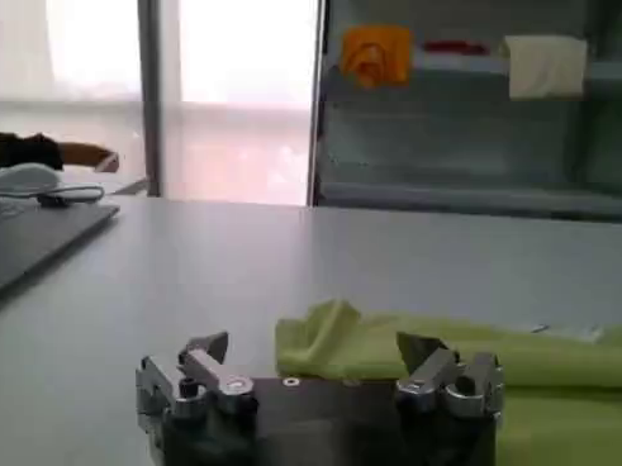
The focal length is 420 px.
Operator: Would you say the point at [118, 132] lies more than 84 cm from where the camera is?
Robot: Yes
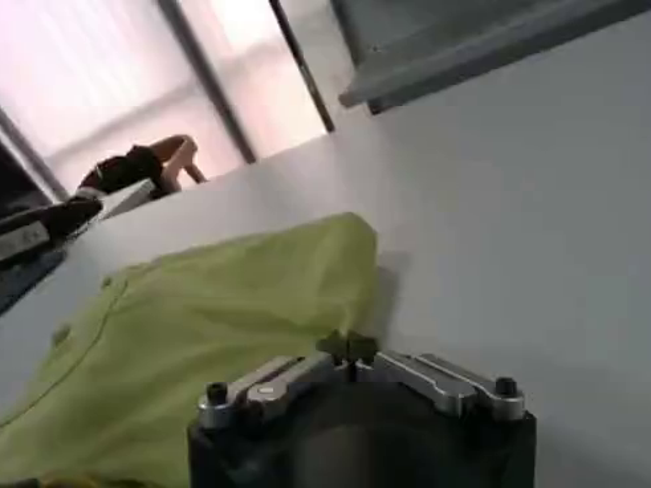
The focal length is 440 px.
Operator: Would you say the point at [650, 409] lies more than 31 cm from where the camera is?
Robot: No
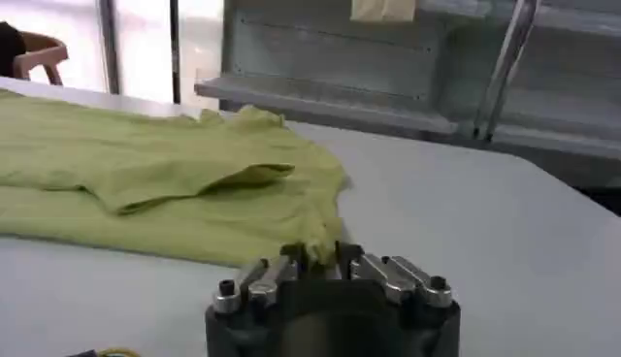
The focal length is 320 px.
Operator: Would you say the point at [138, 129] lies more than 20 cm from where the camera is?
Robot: Yes
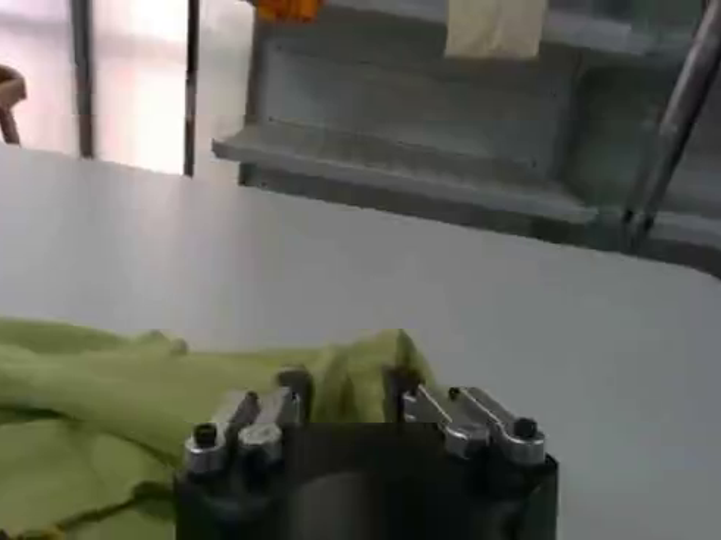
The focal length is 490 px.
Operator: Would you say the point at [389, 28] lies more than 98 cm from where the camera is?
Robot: Yes
